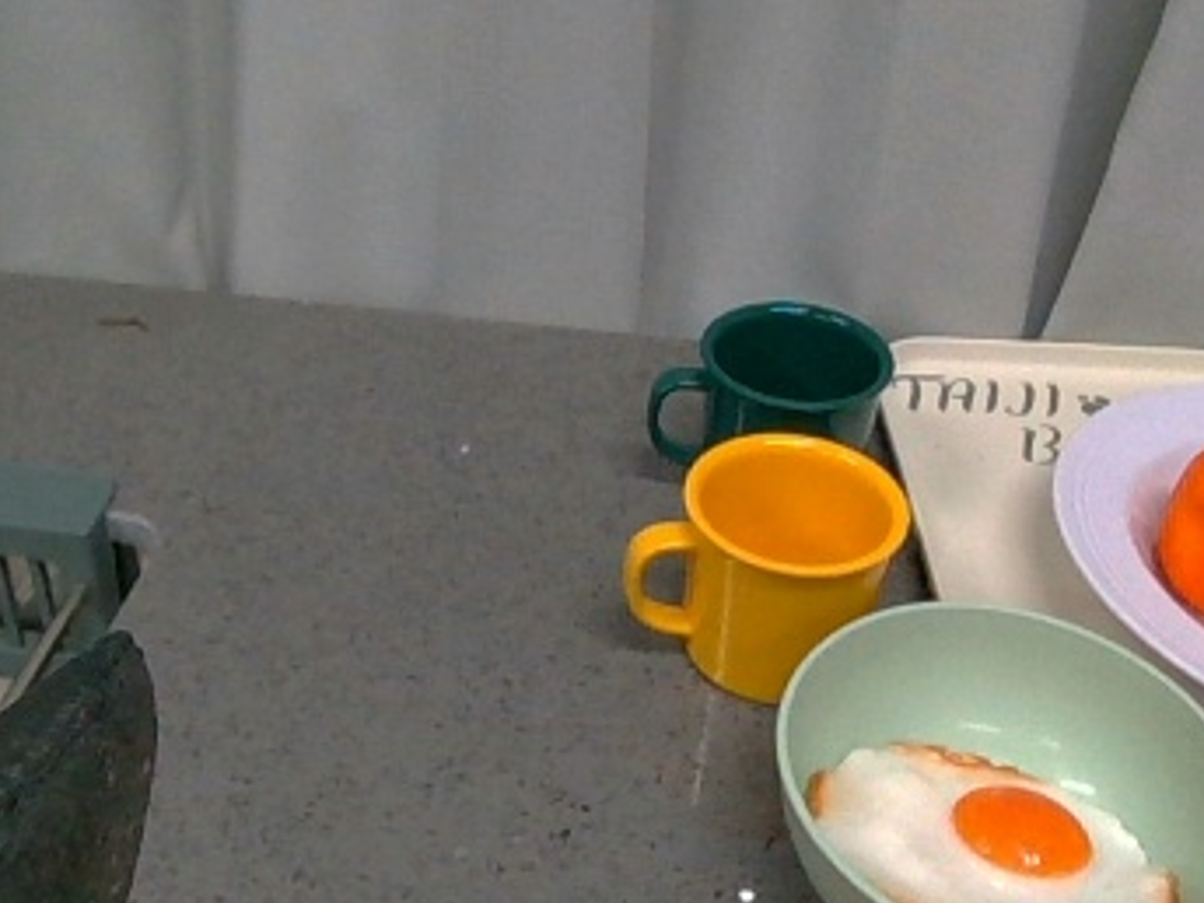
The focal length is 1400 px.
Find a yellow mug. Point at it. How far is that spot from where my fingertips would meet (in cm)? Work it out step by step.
Where the fingertips would meet: pixel (737, 683), depth ≈ 10.2 cm
Yellow mug: pixel (775, 593), depth ≈ 45.6 cm
Forward = object depth − fingertip depth = 45.6 − 10.2 = 35.4 cm
Right of the fingertips ≈ 4.8 cm
Down from the fingertips ≈ 3.5 cm
Distance = √(forward² + right² + down²) = √(35.4² + 4.8² + 3.5²) = 35.9 cm
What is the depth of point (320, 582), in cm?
53.6
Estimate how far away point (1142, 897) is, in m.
0.398
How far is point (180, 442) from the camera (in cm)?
61.0
